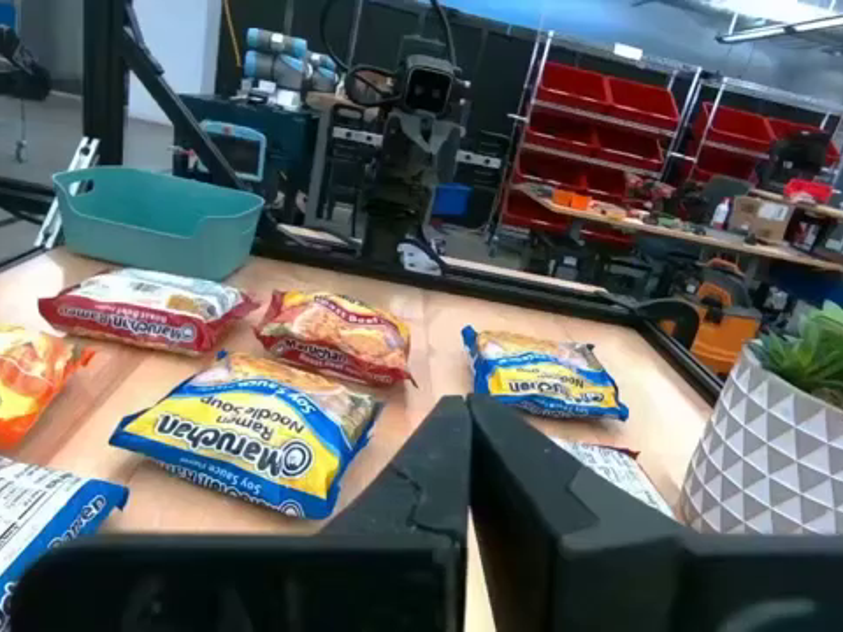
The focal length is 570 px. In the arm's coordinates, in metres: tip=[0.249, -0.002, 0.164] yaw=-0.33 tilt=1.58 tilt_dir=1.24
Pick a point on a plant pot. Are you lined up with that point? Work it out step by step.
Plant pot: at (799, 471)
Where the gripper would land if lowered vertically: below the image
Error right in the image ≈ 0.234 m
Error up in the image ≈ 0.174 m
Image right, in the arm's axes = (cos(yaw), sin(yaw)) = (cos(-0.33), sin(-0.33)) = (0.946, -0.324)
Image up, in the arm's axes = (-sin(yaw), cos(yaw)) = (0.324, 0.946)
Move = error right × image right + error up × image up = 0.234 × (0.946, -0.324) + 0.174 × (0.324, 0.946) = (0.278, 0.089) m
New position = tip + move = (0.249, -0.002) + (0.278, 0.089) = (0.527, 0.087) m
Distance to move = √(0.278² + 0.089²) = 0.292 m
Lined up (within 0.02 m)? 0.292 ≥ 0.02, so no
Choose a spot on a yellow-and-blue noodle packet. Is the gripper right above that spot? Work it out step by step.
Yellow-and-blue noodle packet: at (257, 429)
Where the gripper would land if lowered vertically: below the image
Error right in the image ≈ -0.074 m
Error up in the image ≈ 0.195 m
Image right, in the arm's axes = (cos(yaw), sin(yaw)) = (cos(-0.33), sin(-0.33)) = (0.946, -0.324)
Image up, in the arm's axes = (-sin(yaw), cos(yaw)) = (0.324, 0.946)
Move = error right × image right + error up × image up = -0.074 × (0.946, -0.324) + 0.195 × (0.324, 0.946) = (-0.007, 0.208) m
New position = tip + move = (0.249, -0.002) + (-0.007, 0.208) = (0.242, 0.206) m
Distance to move = √((-0.007)² + 0.208²) = 0.208 m
Lined up (within 0.02 m)? 0.208 ≥ 0.02, so no
